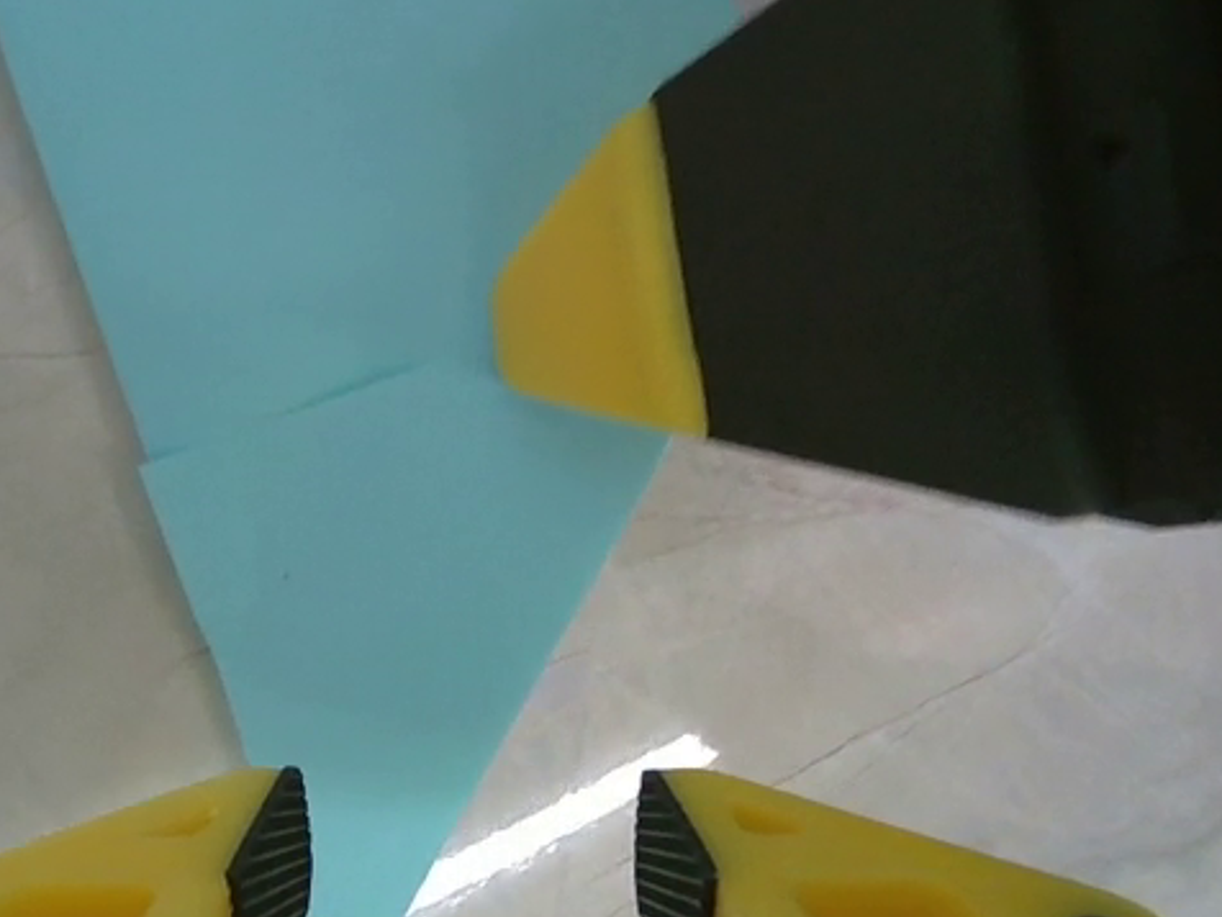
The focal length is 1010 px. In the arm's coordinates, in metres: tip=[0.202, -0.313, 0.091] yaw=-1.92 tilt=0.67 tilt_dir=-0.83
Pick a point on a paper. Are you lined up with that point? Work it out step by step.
Paper: at (314, 52)
Where the gripper would land if it went straight down: (309, 713)
Gap right in the picture ≈ -0.001 m
Gap up in the picture ≈ 0.111 m
Picture right, in the arm's axes = (cos(yaw), sin(yaw)) = (cos(-1.92), sin(-1.92)) = (-0.342, -0.940)
Picture up, in the arm's axes = (-sin(yaw), cos(yaw)) = (0.940, -0.342)
Move = gap right × picture right + gap up × picture up = -0.001 × (-0.342, -0.940) + 0.111 × (0.940, -0.342) = (0.105, -0.037) m
Goal = tip + move = (0.202, -0.313) + (0.105, -0.037) = (0.307, -0.350) m
Distance to move = √(0.105² + (-0.037)²) = 0.111 m
Lined up (within 0.02 m)? 0.111 ≥ 0.02, so no
